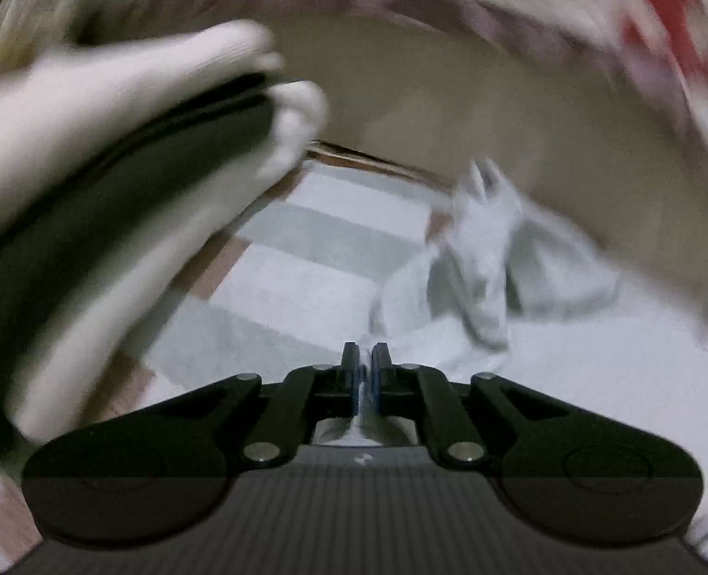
Need the farther of the spot at pixel <421, 144> and the spot at pixel <78, 284> from the camera.
Answer: The spot at pixel <421, 144> lies farther out.
What is the true 3D distance from the spot at pixel <78, 284> to the spot at pixel <421, 144>?
Answer: approx 0.359 m
the depth at the spot at pixel <409, 128>?
Answer: Approximately 0.360 m.
camera to the spot at pixel <507, 410> distance pls
Answer: 0.073 m, roughly.
Can you estimate how far the spot at pixel <308, 183> is from the spot at pixel <409, 128>?
Answer: They're about 0.133 m apart.
What's the distance to the spot at pixel <512, 68> from the camera position?
Answer: 0.274 m, roughly.
How far is the spot at pixel <308, 183> from me, looking through this camera?
Answer: Roughly 0.344 m from the viewpoint.
Along the viewing direction, how far away is the spot at pixel <117, 430>?
Answer: About 0.058 m.
